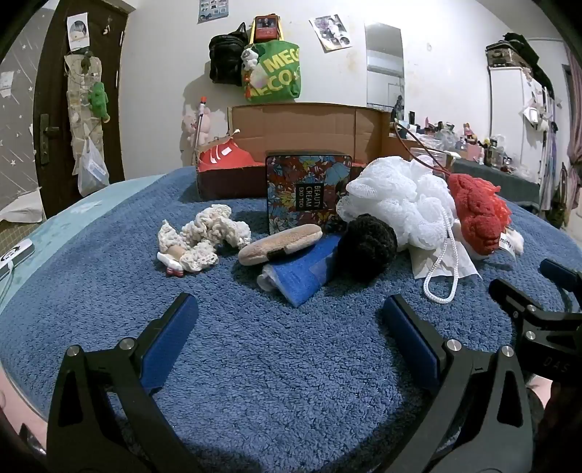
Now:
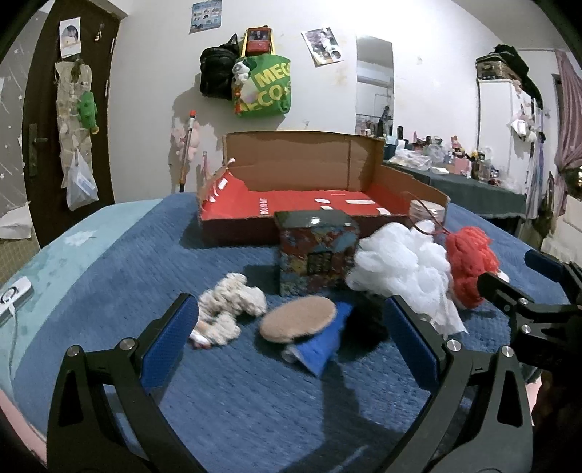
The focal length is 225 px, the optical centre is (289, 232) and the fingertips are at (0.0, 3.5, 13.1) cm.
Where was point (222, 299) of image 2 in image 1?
[203, 225]
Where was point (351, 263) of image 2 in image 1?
[343, 195]
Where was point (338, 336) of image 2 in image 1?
[325, 265]
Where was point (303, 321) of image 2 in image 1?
[282, 239]
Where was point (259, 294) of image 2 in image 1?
[245, 226]
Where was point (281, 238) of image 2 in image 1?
[268, 167]
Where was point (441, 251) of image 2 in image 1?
[443, 184]
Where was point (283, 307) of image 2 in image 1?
[267, 237]
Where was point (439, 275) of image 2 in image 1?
[442, 207]
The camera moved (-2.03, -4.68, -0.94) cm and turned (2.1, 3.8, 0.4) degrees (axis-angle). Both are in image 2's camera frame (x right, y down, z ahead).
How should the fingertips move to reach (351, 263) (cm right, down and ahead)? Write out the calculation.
In image 1: (343, 195)
Lens distortion: small
With the camera's turn undone = (343, 195) rotated by (-2.1, -3.8, -0.4) degrees = (327, 204)
Shift in y = 204 - 263 = -59 px
Pixels from centre = 204 - 232 = -28 px
Depth = (focal length * move down - pixels from centre * move ahead) / shift = (225 * (-4.68) - (-28) * (-0.94)) / (-59) = (-1053 - 26.32) / (-59) = -1079.32 / (-59) = 18.3 cm
Right of the camera ≈ 5.3 cm
Down from the camera ≈ 2.6 cm
Offset = (right, down, depth) - fingertips = (5.3, 2.6, 18.3) - (0.0, 3.5, 13.1) = (5.3, -0.9, 5.2) cm
Would the fingertips close on that exact spot? no
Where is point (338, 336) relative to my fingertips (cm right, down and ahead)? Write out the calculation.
In image 1: (325, 265)
Lens distortion: too large to triangulate
Depth by eye ≈ 13.6 cm
Right of the camera ≈ 3.3 cm
Down from the camera ≈ 6.9 cm
Offset = (right, down, depth) - fingertips = (3.3, 6.9, 13.6) - (0.0, 3.5, 13.1) = (3.3, 3.4, 0.5) cm
Would the fingertips close on that exact spot? no
